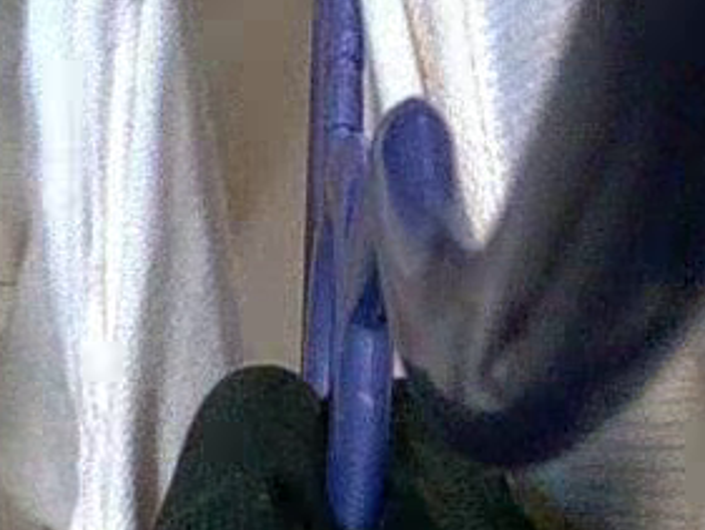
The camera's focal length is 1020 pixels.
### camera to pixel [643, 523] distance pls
It's about 8 cm away.

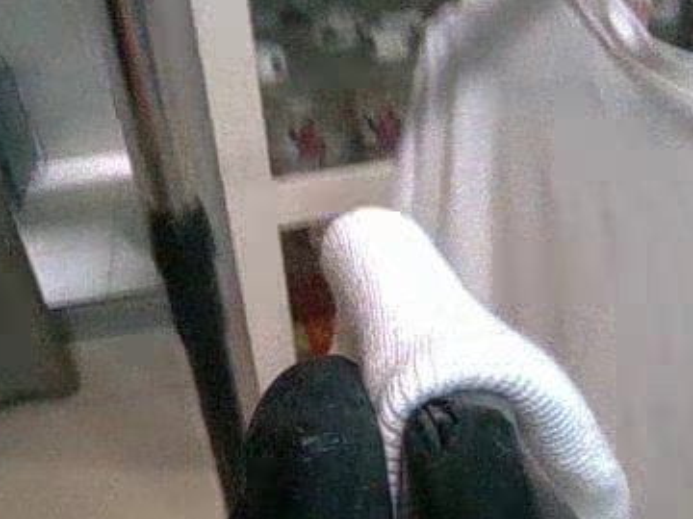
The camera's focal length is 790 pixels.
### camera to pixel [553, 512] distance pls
It's about 7 cm away.

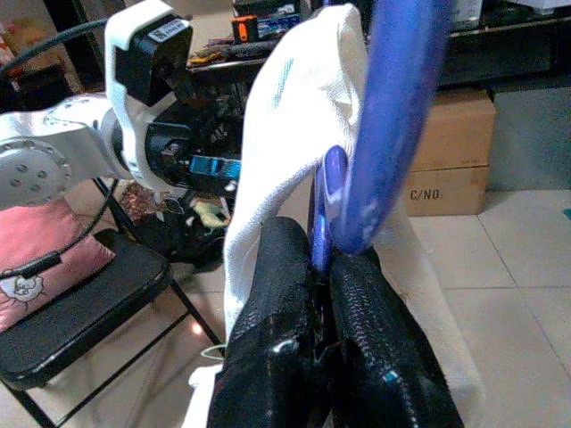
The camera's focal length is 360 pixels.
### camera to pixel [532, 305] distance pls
It's about 96 cm away.

